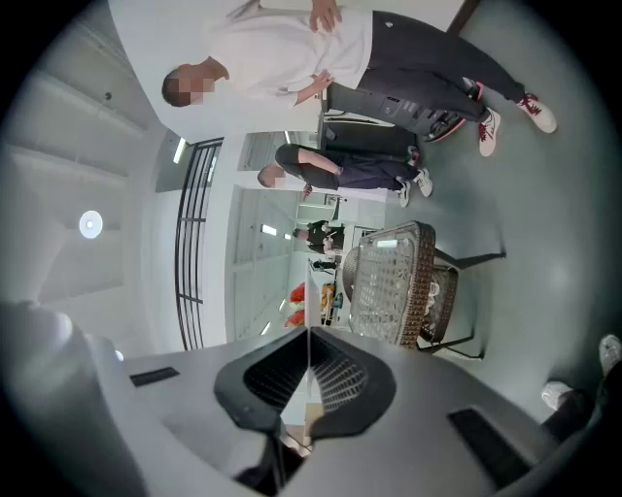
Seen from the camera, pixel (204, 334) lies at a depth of 6.9 ft.
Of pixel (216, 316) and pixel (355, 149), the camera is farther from pixel (216, 316).
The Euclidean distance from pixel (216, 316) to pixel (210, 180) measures 7.7 ft.
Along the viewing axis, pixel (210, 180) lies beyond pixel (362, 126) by 3.4 ft.
